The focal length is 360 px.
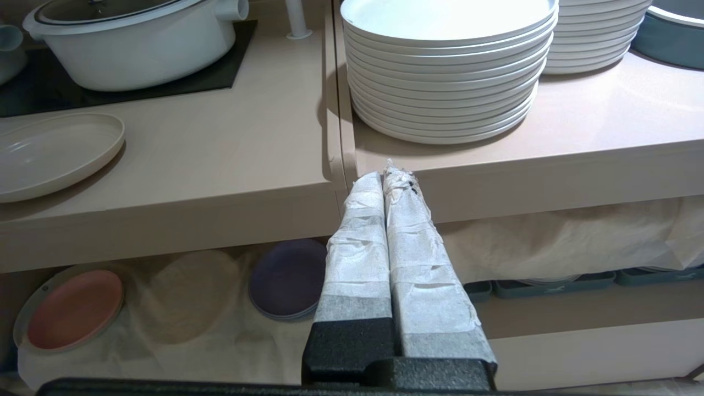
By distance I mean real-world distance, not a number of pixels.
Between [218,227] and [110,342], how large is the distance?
0.557 meters

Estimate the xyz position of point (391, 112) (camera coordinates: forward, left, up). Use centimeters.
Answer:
(39.7, -4.2, 9.7)

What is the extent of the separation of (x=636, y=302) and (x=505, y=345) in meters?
0.305

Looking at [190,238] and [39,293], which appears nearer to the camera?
[190,238]

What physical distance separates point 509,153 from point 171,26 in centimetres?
55.5

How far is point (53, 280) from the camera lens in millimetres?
855

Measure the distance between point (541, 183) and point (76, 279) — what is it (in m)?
1.020

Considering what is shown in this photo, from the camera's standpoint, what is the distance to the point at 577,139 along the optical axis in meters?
0.399

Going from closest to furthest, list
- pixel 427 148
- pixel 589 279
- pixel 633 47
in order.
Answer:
pixel 427 148 < pixel 633 47 < pixel 589 279

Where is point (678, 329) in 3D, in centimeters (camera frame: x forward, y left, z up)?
(75.5, -70.6, -28.4)

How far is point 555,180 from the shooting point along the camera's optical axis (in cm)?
40.8

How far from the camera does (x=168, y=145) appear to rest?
18.87 inches

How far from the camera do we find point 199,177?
418mm

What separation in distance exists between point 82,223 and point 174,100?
25.5 centimetres

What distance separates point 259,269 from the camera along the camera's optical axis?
31.75 inches

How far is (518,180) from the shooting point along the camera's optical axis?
404mm

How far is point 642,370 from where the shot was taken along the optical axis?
88.7 cm

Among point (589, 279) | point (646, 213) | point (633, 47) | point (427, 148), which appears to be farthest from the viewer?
point (589, 279)

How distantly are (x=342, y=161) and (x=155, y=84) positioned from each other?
0.434m

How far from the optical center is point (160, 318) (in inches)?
30.42

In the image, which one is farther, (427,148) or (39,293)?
(39,293)

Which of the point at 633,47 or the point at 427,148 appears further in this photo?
the point at 633,47

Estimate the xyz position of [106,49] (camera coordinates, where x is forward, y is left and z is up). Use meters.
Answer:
(0.558, 0.396, 0.238)
